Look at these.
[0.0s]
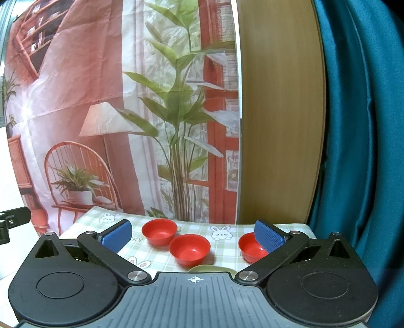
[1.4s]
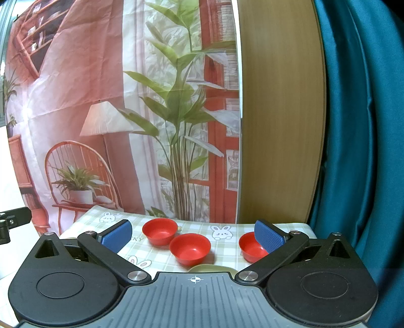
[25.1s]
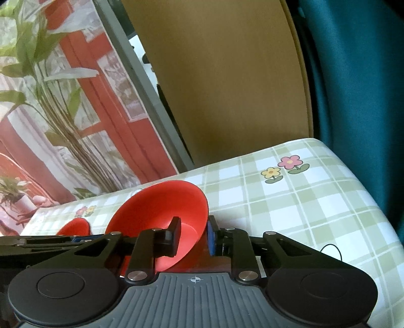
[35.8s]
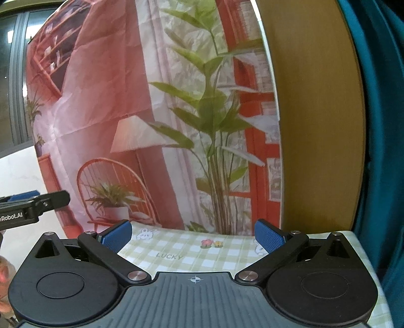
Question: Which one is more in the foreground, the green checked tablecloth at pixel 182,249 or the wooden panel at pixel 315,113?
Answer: wooden panel

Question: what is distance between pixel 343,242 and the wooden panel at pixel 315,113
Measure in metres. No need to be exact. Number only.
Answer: 0.59

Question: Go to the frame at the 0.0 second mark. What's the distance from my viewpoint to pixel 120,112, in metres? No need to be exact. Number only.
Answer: 0.62

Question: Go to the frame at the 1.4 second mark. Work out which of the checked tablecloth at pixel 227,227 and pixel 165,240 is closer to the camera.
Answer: pixel 165,240

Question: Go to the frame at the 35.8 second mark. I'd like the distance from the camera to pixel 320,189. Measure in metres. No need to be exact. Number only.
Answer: 0.57

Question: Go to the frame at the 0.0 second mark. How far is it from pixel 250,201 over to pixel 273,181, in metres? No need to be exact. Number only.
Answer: 0.13

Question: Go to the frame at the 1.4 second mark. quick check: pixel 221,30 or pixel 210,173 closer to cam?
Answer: pixel 221,30

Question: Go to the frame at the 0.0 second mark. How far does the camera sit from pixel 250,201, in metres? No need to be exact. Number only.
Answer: 0.77

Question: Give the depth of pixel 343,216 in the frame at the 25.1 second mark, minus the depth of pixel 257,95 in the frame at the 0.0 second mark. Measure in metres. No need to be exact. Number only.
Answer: -0.43

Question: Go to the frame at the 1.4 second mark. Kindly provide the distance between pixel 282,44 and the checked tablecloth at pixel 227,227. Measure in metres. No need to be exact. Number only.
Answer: 0.71

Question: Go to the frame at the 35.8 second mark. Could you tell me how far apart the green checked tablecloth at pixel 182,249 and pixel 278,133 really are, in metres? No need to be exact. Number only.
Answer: 0.50

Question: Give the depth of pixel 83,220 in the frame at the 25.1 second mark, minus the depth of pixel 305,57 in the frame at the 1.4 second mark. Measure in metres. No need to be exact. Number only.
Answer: -0.19

